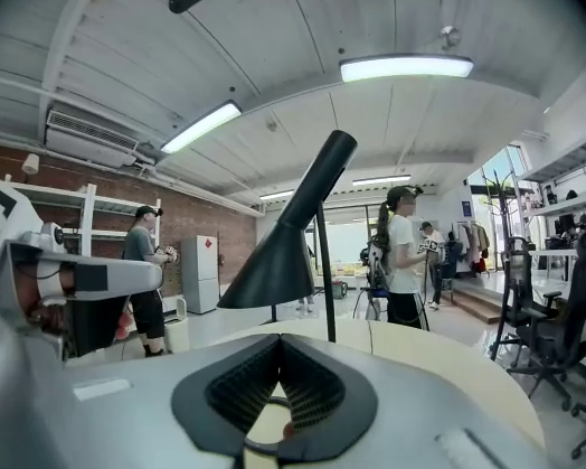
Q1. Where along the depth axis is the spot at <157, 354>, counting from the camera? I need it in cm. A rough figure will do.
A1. 107

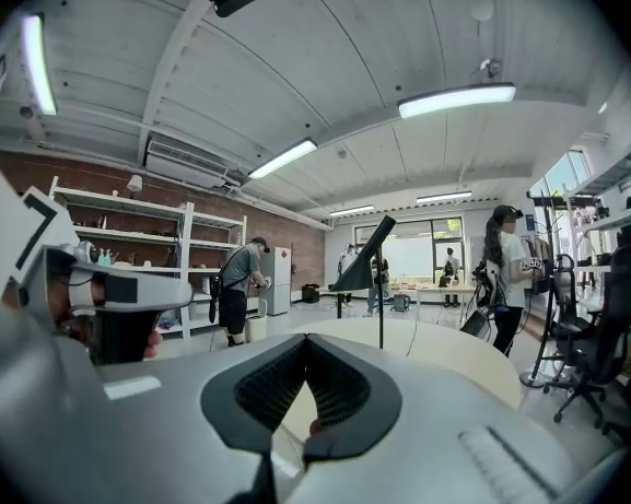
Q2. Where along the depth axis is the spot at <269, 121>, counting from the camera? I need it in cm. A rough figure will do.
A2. 160

